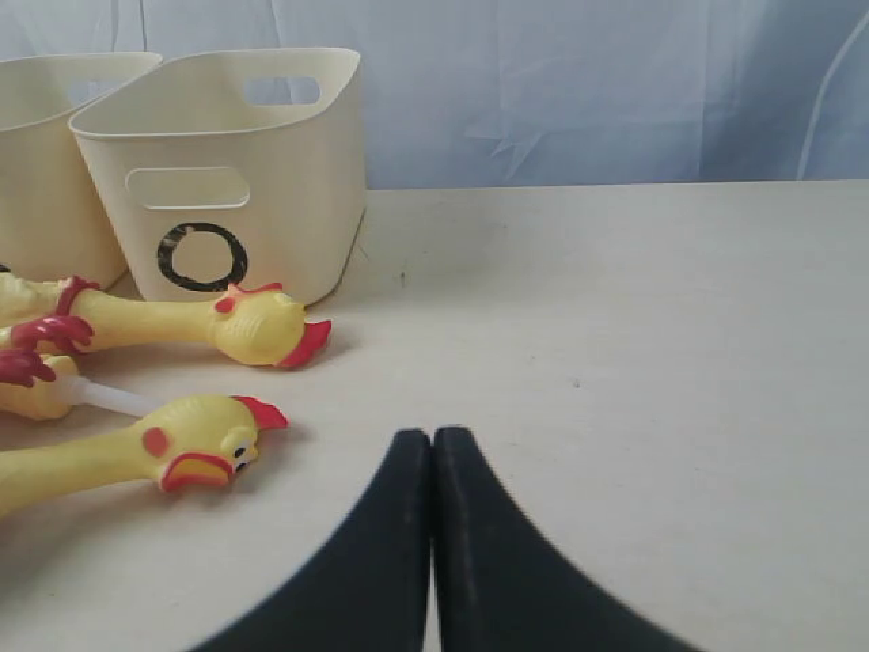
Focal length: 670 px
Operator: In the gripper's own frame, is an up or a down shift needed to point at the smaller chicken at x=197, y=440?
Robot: Down
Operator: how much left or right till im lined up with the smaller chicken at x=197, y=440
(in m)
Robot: Left by 0.116 meters
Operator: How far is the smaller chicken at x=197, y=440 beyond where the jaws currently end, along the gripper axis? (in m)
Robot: 0.194 meters
